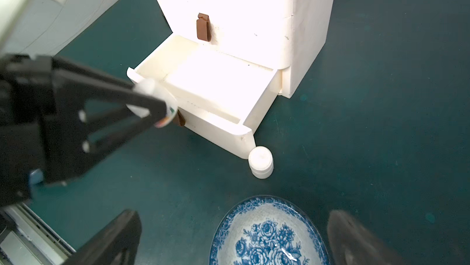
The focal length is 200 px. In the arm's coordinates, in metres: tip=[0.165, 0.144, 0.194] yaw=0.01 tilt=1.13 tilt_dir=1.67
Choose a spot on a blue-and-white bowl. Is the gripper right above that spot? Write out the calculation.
Blue-and-white bowl: at (268, 249)
Going straight down, the gripper lands at: (255, 253)
Gap right in the picture ≈ 0.016 m
Gap up in the picture ≈ 0.004 m
Picture right, in the arm's axes = (cos(yaw), sin(yaw)) = (cos(0.01), sin(0.01)) = (1.000, 0.010)
Picture up, in the arm's axes = (-sin(yaw), cos(yaw)) = (-0.010, 1.000)
Move = gap right × picture right + gap up × picture up = 0.016 × (1.000, 0.010) + 0.004 × (-0.010, 1.000) = (0.016, 0.004) m
New position = tip + move = (0.165, 0.144) + (0.016, 0.004) = (0.181, 0.148) m
Distance to move = √(0.016² + 0.004²) = 0.016 m
Lined up (within 0.02 m)? 0.016 < 0.02, so yes
